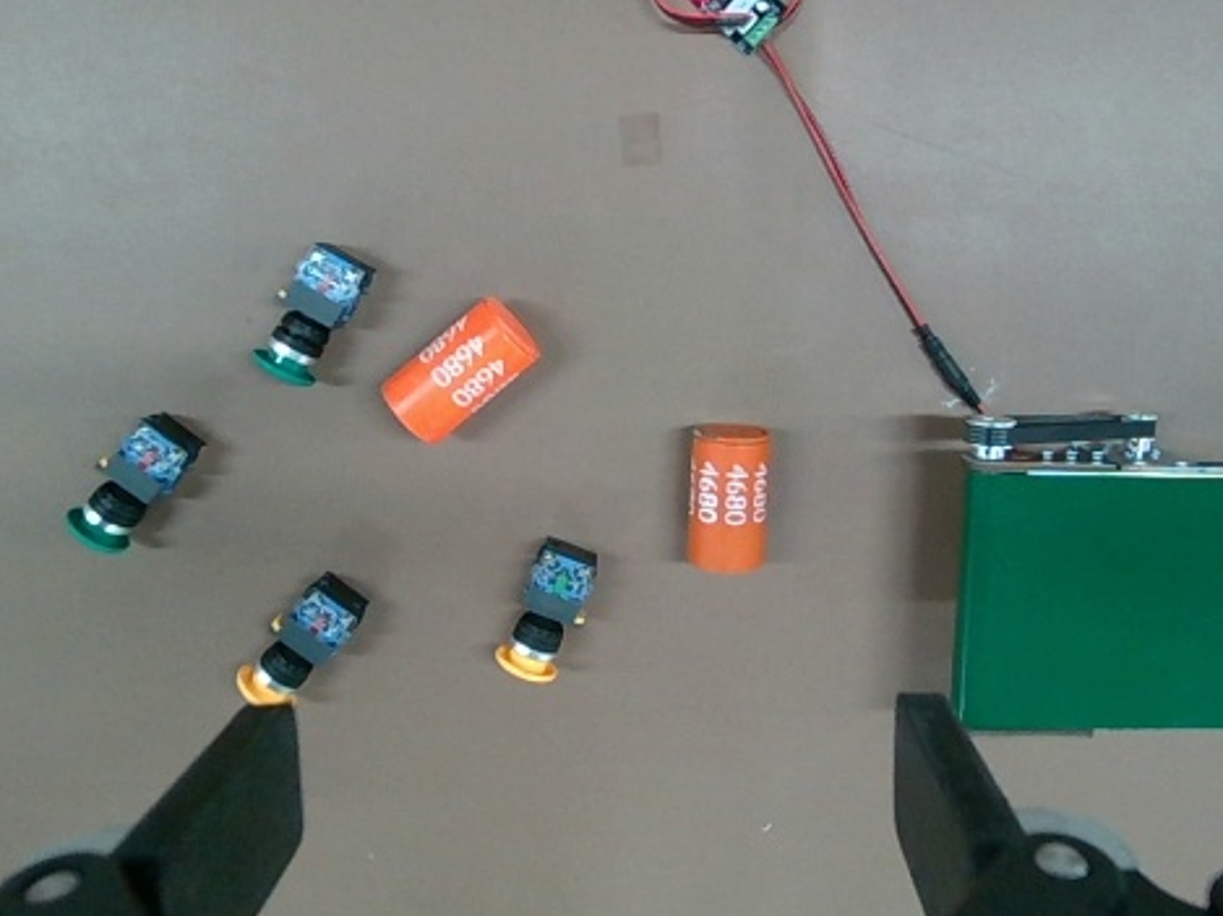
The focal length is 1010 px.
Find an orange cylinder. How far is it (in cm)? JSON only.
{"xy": [483, 351], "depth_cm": 56.1}
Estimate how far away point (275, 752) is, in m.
0.14
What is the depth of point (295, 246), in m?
0.59
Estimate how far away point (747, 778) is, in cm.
64.1
